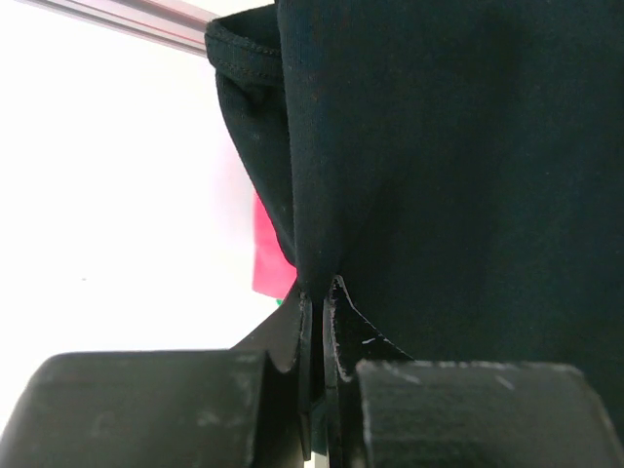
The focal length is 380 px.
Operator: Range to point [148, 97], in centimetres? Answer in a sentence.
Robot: The camera is separated from point [148, 97] by 31.8 cm.
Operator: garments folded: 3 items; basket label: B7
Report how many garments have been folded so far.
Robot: 3 items have been folded so far.
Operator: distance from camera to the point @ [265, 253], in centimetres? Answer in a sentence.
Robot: The point @ [265, 253] appears at a camera distance of 32.5 cm.
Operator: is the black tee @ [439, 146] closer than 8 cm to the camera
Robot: No
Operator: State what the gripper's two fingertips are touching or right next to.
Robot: The fingertips are at the edge of the dark cloth.
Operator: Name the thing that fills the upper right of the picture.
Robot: A dark, nearly black piece of fabric
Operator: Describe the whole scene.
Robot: A dark gripper reaches in from the bottom, with its fingertips at the edge of a large dark cloth that looks like a garment. A bit of pinkish-red material shows behind the cloth, and the surface to the left is bright white.
